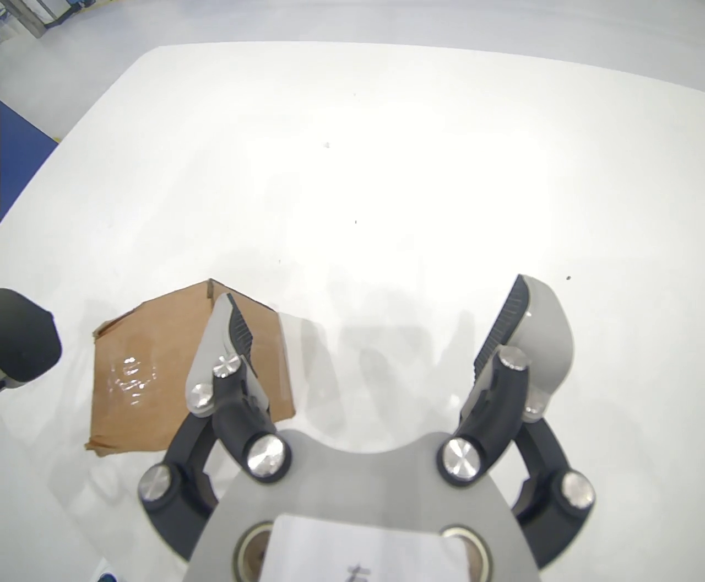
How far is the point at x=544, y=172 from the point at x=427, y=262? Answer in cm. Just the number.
12.9
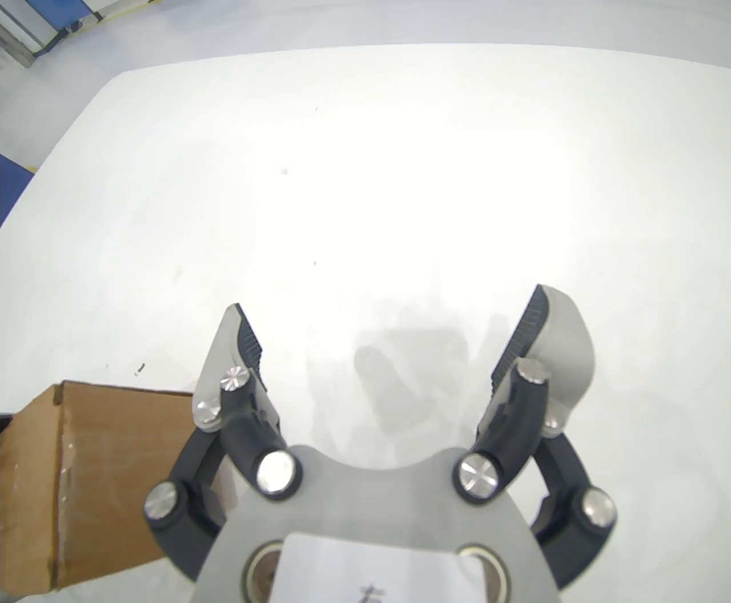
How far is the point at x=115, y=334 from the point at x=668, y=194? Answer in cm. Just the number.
43.8
